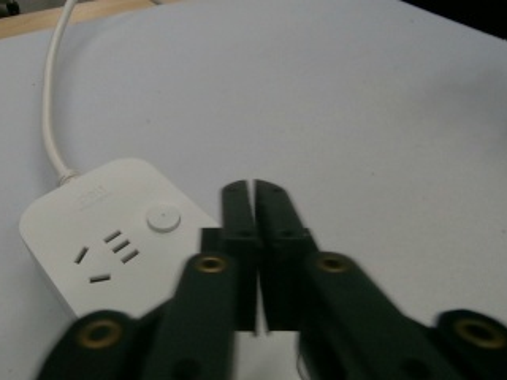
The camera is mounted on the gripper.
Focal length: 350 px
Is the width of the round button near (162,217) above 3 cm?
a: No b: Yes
a: No
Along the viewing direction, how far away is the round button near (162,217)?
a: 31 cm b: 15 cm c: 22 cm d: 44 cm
b: 15 cm
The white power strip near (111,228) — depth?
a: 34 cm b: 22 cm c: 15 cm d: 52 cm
c: 15 cm
